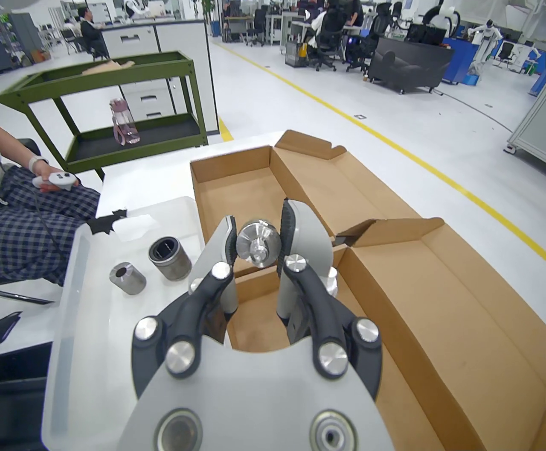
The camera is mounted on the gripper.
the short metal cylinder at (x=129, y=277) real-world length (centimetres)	6.1
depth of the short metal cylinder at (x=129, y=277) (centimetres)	32.4
